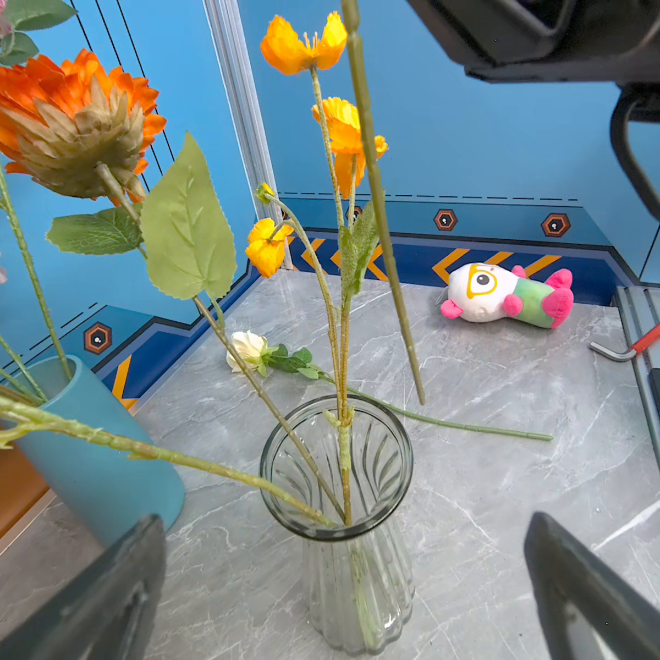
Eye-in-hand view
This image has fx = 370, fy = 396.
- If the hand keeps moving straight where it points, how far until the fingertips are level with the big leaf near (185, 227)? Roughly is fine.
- 175 mm
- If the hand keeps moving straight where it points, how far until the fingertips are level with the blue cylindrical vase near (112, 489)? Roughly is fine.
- 198 mm
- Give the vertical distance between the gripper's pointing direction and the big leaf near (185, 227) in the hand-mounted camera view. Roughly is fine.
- 33 mm up
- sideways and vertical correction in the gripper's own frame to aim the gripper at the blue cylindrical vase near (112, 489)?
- 226 mm left, 212 mm down
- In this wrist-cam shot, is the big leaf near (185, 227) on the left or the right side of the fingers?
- Left
